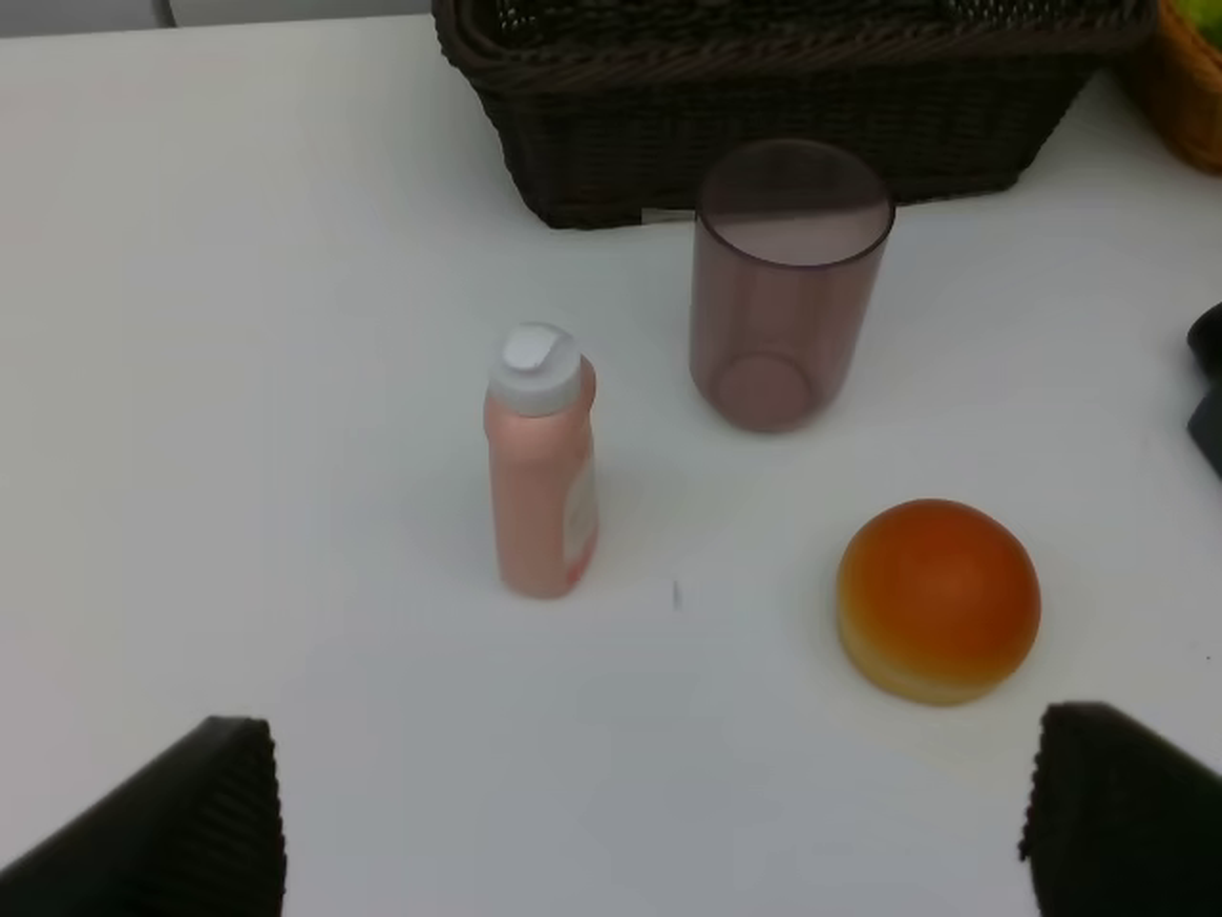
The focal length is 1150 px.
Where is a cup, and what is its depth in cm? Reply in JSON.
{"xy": [789, 285], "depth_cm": 38.4}
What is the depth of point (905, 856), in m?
0.37
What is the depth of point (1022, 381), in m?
0.49
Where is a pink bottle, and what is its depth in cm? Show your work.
Position in the image: (541, 469)
Opposite edges: (488, 462), (592, 459)
Apparent size = √((592 − 488)² + (462 − 459)²) = 104 px
Real size ≈ 3.3 cm
Depth = focal length × real size ÷ apparent size = 1150 × 3.3 ÷ 104 = 36.5 cm
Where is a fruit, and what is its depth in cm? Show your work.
Position in the image: (940, 600)
Opposite edges: (839, 570), (1035, 635)
Apparent size = √((1035 − 839)² + (635 − 570)²) = 206 px
Real size ≈ 6.5 cm
Depth = focal length × real size ÷ apparent size = 1150 × 6.5 ÷ 206 = 36.3 cm
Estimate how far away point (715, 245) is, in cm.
39.0
